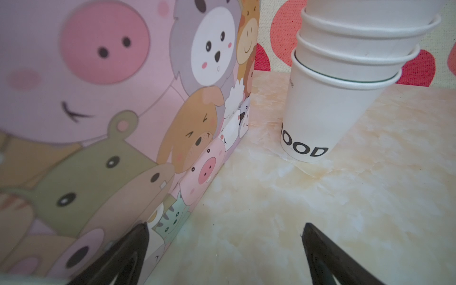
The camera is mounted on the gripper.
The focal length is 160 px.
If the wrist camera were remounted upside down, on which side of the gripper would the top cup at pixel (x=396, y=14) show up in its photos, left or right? left
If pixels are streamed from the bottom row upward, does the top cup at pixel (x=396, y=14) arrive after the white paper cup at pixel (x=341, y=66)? yes
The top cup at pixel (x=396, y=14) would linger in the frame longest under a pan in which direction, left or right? right
